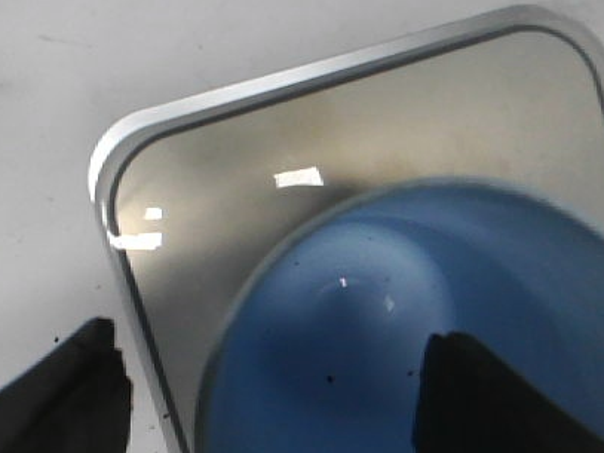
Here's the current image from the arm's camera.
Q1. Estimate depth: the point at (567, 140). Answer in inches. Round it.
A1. The camera is 8 in from the point at (567, 140).

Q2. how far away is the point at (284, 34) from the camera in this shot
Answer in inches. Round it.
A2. That's 9 in.

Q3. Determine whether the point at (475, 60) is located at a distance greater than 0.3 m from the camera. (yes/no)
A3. No.

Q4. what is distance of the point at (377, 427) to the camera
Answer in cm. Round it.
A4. I'd say 19 cm.

